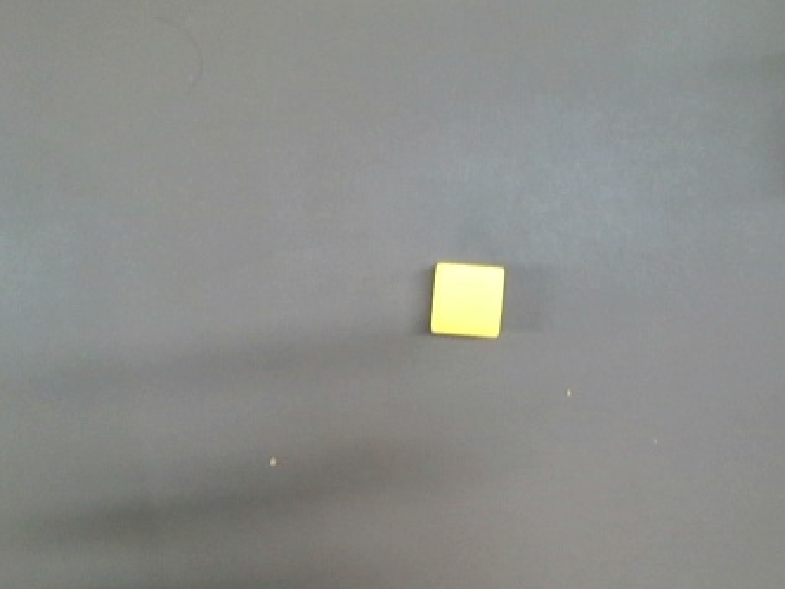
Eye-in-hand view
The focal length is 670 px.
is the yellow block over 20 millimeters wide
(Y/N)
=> Y
